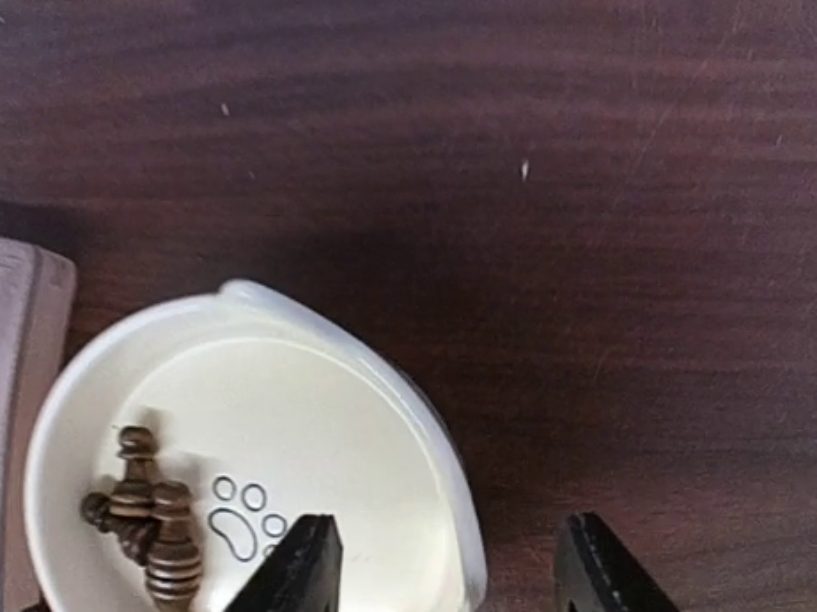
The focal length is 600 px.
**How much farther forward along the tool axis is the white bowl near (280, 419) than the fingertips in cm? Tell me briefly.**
Still 6.3 centimeters.

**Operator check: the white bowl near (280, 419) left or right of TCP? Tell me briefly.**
Left, I think.

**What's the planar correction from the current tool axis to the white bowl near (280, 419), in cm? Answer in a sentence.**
It's 4.7 centimeters to the left and 2.9 centimeters down in the gripper's frame.

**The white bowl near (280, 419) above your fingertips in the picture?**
Yes.

